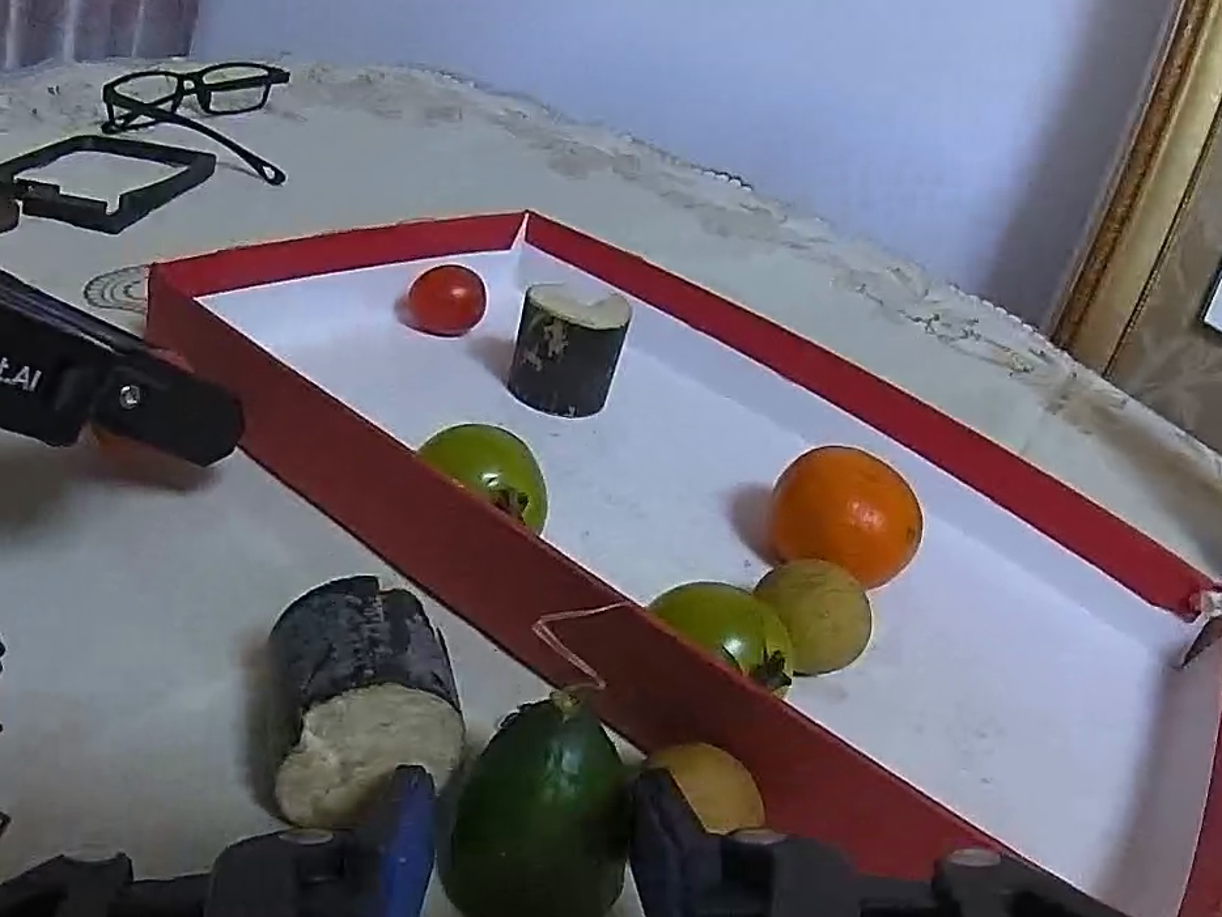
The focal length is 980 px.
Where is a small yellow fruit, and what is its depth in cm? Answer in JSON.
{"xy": [814, 597], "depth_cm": 22.6}
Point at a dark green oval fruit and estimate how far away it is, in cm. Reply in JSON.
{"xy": [538, 844], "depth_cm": 13.3}
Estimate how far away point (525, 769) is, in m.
0.135
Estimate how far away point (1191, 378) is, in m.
0.772
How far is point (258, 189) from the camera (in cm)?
44.8
